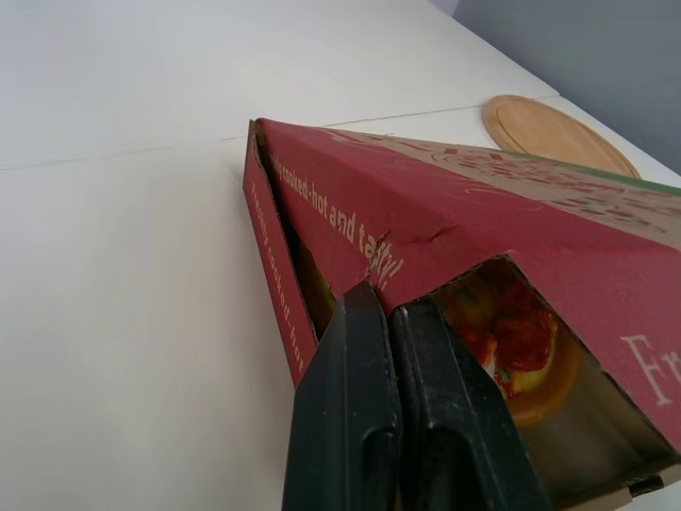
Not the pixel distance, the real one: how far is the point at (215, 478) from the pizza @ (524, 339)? 152 mm
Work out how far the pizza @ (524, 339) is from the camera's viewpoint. 207 mm
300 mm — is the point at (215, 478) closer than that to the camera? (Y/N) Y
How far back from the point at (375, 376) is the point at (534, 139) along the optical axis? 391 mm
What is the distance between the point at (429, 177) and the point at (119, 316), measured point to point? 148 mm
